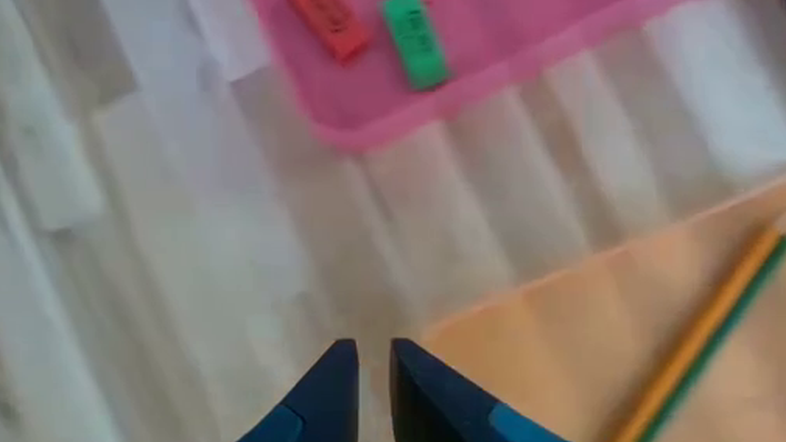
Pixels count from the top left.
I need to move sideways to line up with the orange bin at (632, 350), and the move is 142 mm to the right.
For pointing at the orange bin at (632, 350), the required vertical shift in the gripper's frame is down.
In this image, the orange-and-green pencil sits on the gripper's right.
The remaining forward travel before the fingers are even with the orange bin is 129 mm.
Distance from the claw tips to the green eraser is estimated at 206 mm.
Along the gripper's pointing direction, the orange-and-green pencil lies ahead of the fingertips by 126 mm.
